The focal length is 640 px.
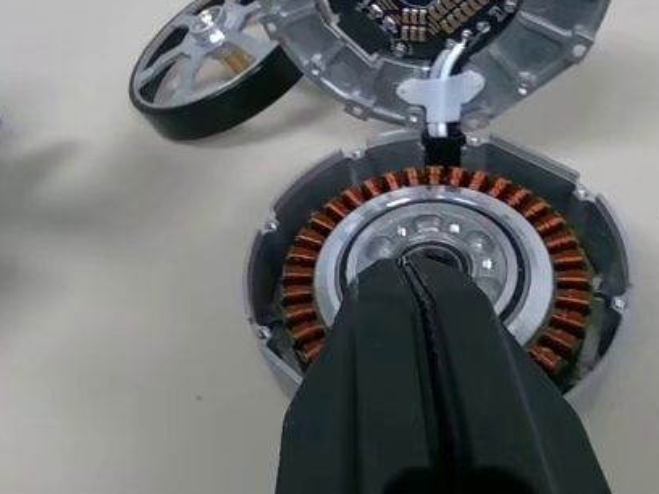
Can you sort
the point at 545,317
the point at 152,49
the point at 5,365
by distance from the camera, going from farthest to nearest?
the point at 152,49 → the point at 5,365 → the point at 545,317

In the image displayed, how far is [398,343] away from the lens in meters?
0.07

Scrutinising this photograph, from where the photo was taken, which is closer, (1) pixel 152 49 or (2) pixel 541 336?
(2) pixel 541 336

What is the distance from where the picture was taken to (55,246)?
22.0cm

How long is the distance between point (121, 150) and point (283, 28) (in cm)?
9.9

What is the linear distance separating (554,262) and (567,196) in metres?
0.02

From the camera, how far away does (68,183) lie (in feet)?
0.78

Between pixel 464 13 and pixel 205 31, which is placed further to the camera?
pixel 205 31

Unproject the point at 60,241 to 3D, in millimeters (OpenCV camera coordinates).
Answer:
(-94, -2, 222)

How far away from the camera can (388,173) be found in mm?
185

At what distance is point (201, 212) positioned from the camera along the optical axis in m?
0.22

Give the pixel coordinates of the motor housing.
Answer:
(440, 252)

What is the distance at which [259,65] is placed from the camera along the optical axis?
21.3 centimetres

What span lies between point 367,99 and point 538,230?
61 millimetres

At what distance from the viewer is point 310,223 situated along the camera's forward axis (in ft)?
0.59

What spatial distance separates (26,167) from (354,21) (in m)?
0.15

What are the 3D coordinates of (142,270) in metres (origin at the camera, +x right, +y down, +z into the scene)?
(-0.061, 0.008, 0.208)

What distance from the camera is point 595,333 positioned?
15.4 centimetres
